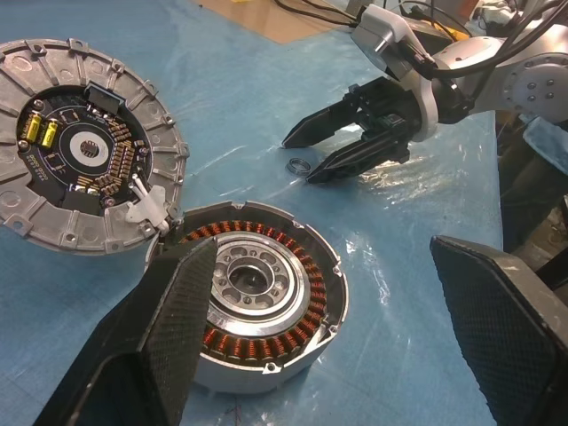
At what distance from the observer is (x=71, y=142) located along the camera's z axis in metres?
0.142

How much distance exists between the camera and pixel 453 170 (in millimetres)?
383

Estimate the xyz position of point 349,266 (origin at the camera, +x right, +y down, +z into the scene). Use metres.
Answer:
(0.043, 0.034, 0.233)

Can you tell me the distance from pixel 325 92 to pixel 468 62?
20.3cm

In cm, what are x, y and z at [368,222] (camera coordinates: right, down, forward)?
(6.6, 0.5, 27.4)

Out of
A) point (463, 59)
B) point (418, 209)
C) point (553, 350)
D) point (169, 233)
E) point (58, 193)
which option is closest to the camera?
point (553, 350)

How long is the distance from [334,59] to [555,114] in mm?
357

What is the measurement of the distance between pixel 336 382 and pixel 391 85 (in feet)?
0.726

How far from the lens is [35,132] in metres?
0.131

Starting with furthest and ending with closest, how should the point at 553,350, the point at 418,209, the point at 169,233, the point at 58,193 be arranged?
the point at 418,209 > the point at 169,233 > the point at 58,193 > the point at 553,350

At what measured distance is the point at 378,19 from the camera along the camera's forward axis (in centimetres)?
23.6

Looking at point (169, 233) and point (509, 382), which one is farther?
point (169, 233)

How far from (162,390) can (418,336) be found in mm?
178

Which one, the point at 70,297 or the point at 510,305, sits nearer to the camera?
the point at 510,305

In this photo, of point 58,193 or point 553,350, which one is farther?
point 58,193

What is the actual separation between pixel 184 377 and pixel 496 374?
66 millimetres

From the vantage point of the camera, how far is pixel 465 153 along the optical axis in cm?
42.7

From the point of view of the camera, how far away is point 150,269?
7.7cm

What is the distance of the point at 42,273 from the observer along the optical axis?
6.56 inches

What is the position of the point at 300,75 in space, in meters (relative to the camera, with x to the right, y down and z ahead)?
(0.020, -0.186, 0.461)

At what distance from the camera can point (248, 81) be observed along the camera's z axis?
15.85 inches

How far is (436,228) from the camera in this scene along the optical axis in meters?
0.293

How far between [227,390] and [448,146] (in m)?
0.396
